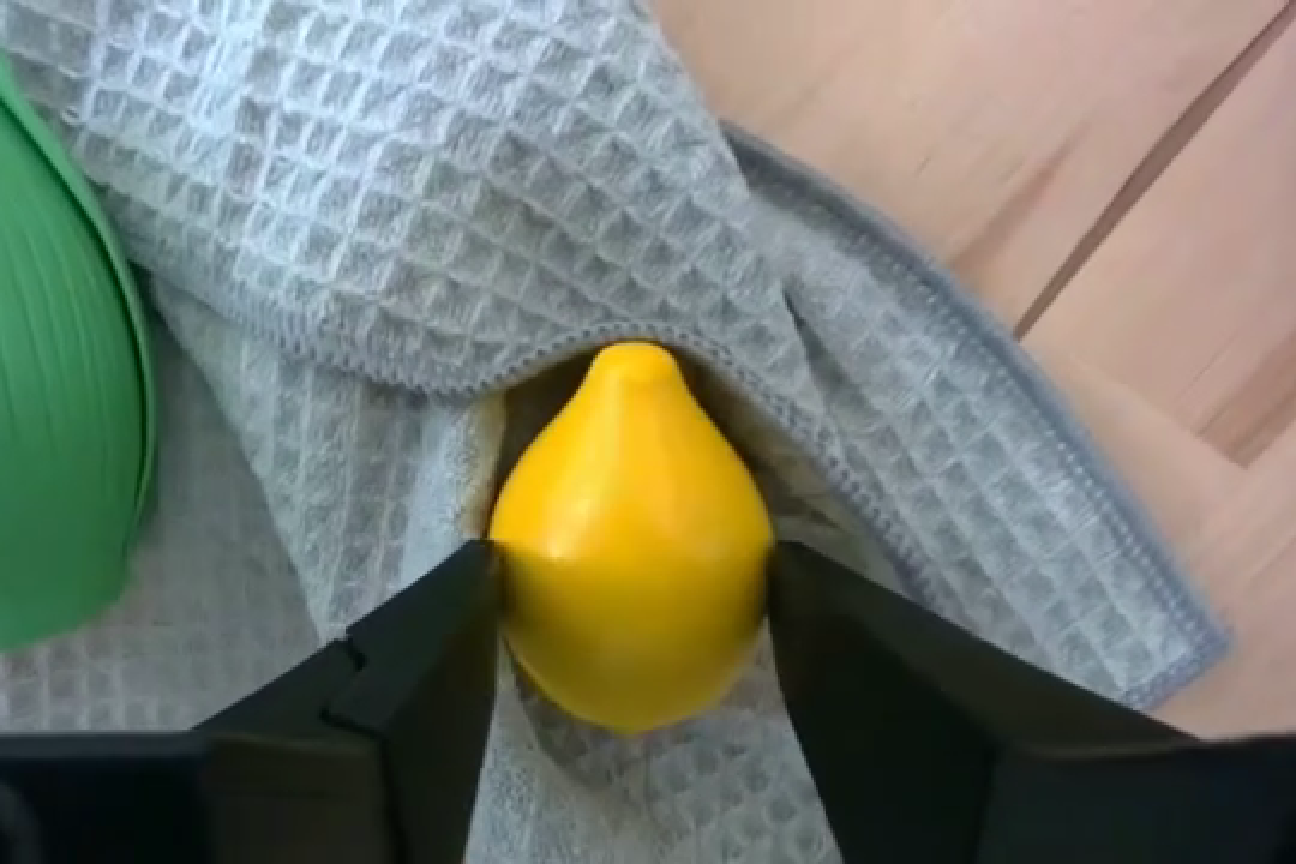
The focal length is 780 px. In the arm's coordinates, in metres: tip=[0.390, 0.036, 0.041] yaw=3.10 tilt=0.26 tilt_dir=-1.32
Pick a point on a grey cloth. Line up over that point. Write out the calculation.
Grey cloth: pixel (438, 195)
Where the gripper would land: (635, 573)
Offset right in the image ≈ -0.026 m
Offset up in the image ≈ 0.052 m
Image right, in the arm's axes = (cos(yaw), sin(yaw)) = (cos(3.10), sin(3.10)) = (-0.999, 0.042)
Image up, in the arm's axes = (-sin(yaw), cos(yaw)) = (-0.042, -0.999)
Move = offset right × image right + offset up × image up = -0.026 × (-0.999, 0.042) + 0.052 × (-0.042, -0.999) = (0.024, -0.053) m
New position = tip + move = (0.390, 0.036) + (0.024, -0.053) = (0.414, -0.017) m
Distance to move = √(0.024² + (-0.053)²) = 0.058 m
Lined up to begin with (within 0.02 m)? 0.058 ≥ 0.02, so no
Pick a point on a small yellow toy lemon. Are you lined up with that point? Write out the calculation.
Small yellow toy lemon: pixel (630, 531)
Where the gripper would land: (635, 573)
Offset right in the image ≈ 0.000 m
Offset up in the image ≈ 0.009 m
Image right, in the arm's axes = (cos(yaw), sin(yaw)) = (cos(3.10), sin(3.10)) = (-0.999, 0.042)
Image up, in the arm's axes = (-sin(yaw), cos(yaw)) = (-0.042, -0.999)
Move = offset right × image right + offset up × image up = 0.000 × (-0.999, 0.042) + 0.009 × (-0.042, -0.999) = (0.000, -0.009) m
New position = tip + move = (0.390, 0.036) + (0.000, -0.009) = (0.390, 0.027) m
Distance to move = √(0.000² + (-0.009)²) = 0.009 m
Lined up (within 0.02 m)? 0.009 < 0.02, so yes
